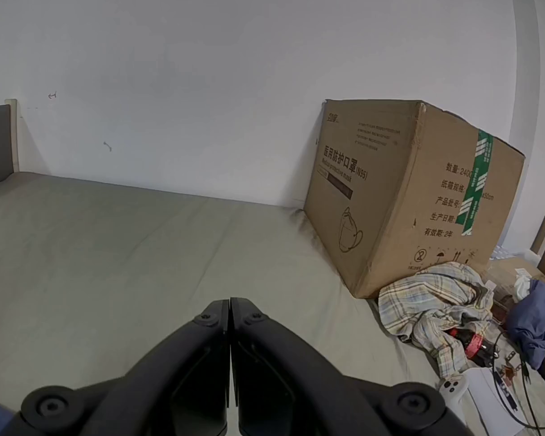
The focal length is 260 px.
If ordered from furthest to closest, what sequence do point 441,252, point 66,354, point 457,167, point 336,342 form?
point 441,252 > point 457,167 > point 336,342 > point 66,354

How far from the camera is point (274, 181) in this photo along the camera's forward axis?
111.6cm

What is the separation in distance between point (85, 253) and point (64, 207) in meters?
0.311

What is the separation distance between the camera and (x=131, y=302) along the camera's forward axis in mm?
446

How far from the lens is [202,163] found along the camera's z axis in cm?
103.3

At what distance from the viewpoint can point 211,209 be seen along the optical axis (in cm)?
95.5

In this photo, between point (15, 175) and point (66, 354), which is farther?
point (15, 175)

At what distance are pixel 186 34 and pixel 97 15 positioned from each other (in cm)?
44.1

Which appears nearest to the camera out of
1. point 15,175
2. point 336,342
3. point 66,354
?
point 66,354

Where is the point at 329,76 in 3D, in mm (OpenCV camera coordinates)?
(256, -586, 951)

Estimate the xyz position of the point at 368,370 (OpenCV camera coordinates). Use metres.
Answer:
(0.190, 0.292, 0.418)

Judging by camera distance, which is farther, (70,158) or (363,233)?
(70,158)

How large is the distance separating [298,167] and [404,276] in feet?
2.157

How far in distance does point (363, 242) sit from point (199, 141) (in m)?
0.746

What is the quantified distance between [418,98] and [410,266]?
0.889 meters

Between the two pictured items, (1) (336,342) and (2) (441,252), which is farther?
(2) (441,252)

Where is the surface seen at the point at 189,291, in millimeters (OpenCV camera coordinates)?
(-178, 165, 525)

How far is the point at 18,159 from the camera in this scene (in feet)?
2.746

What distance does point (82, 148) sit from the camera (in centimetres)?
90.7

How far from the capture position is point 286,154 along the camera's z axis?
1.071 meters

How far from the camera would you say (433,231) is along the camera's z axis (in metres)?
0.578

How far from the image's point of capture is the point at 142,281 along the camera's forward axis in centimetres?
51.0

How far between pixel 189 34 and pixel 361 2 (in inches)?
30.62
